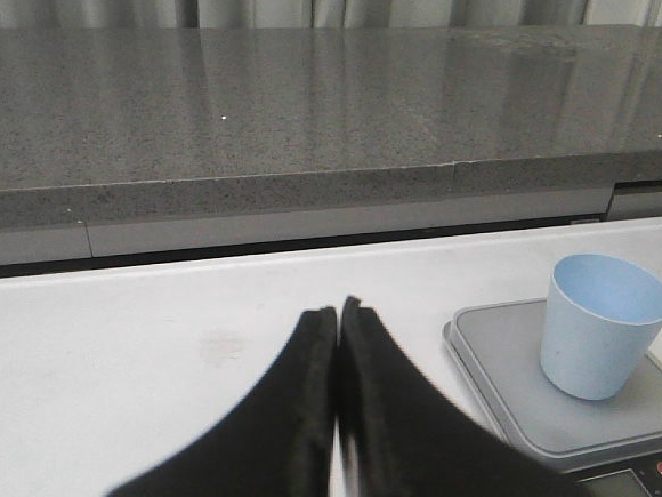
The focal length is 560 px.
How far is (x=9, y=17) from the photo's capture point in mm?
960

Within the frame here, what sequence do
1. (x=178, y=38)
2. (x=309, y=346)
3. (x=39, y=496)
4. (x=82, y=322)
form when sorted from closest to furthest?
(x=309, y=346) < (x=39, y=496) < (x=82, y=322) < (x=178, y=38)

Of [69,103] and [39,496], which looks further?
[69,103]

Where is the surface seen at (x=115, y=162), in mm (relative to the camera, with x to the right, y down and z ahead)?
(-211, -84, 551)

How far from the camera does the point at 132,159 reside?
560mm

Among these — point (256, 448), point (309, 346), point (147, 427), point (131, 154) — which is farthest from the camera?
point (131, 154)

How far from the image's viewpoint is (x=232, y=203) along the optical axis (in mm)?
552

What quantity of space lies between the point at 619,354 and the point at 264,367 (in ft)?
0.864

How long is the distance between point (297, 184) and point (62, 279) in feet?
0.807

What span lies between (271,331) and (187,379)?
83 mm

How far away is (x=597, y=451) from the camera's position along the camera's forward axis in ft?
1.210

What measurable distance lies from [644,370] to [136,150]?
19.64 inches

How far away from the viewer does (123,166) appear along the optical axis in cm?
54.5

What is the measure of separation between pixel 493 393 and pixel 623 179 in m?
0.365

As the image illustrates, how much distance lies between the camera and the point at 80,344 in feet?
1.586

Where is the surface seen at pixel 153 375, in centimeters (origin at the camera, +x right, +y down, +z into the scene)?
(-14.2, 10.1, 45.8)

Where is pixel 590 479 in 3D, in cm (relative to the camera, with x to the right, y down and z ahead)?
(16.5, 14.6, 36.6)

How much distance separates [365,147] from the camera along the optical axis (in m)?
0.601

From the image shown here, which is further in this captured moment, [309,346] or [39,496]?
[39,496]

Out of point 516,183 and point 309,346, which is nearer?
point 309,346

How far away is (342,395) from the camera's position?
0.106 meters

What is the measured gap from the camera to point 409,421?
0.250ft

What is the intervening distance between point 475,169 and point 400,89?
237 millimetres
